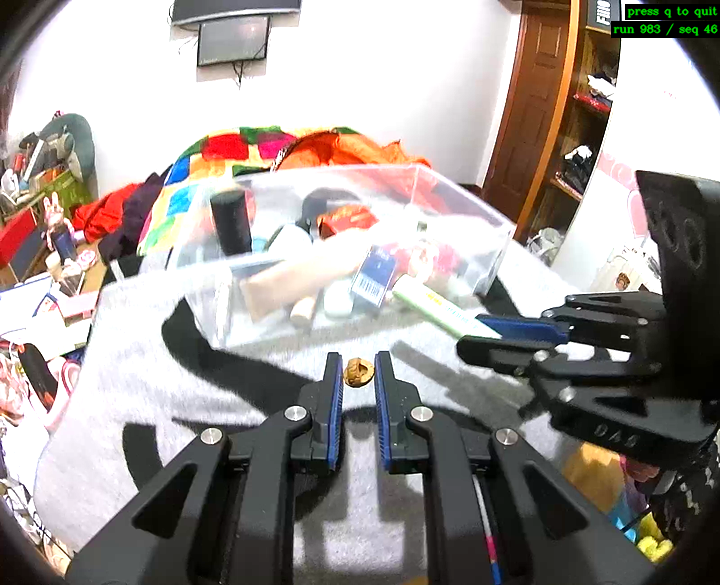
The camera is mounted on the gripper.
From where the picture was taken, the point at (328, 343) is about 194 millimetres away.
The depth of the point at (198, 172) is 620 millimetres.
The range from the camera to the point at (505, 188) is 2030 millimetres.
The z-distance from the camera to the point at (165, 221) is 500 millimetres.
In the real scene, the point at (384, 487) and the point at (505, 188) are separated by 2477 millimetres, point to point.
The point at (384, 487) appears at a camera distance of 118 millimetres.
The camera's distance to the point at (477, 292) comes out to 253 millimetres.
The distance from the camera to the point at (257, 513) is 40 millimetres.
